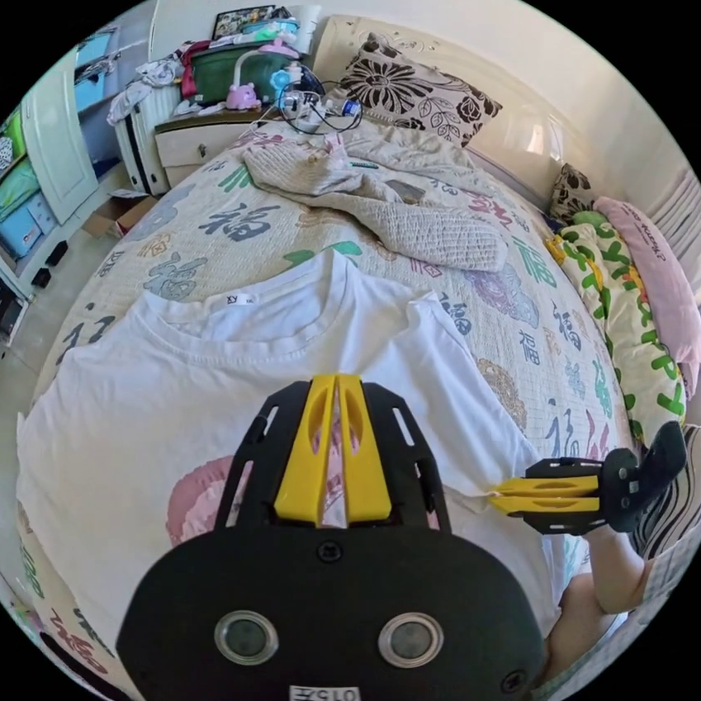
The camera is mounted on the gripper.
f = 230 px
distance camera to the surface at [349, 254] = 29.9 cm
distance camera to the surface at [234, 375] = 19.4 cm
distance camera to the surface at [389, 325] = 26.4 cm
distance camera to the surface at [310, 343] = 22.6 cm
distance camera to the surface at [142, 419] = 15.7 cm
